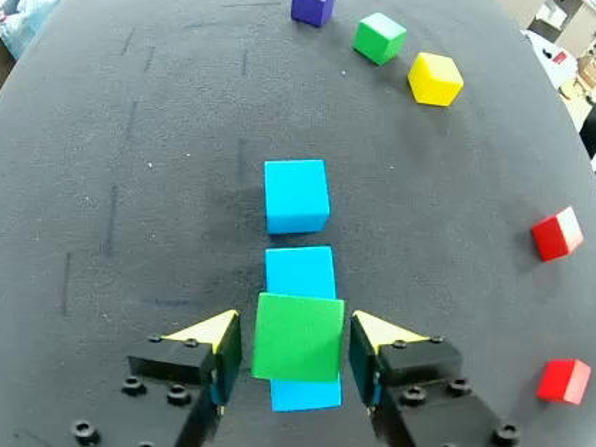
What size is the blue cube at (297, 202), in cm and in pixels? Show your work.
Actual size ≈ 3.7 cm
Edge pixels: (296, 160), (298, 231)
Size in the image = √((298 - 296)² + (231 - 160)²) = 71 px
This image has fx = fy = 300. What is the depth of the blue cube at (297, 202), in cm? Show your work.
Depth = focal length × actual size / size in the image = 300 × 3.7 / 71 = 15.6 cm
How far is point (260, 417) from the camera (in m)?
0.130
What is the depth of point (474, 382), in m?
0.140
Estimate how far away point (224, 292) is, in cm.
15.5
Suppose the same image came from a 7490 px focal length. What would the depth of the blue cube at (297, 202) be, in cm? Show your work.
Depth = focal length × actual size / size in the image = 7490 × 3.7 / 71 = 390.3 cm
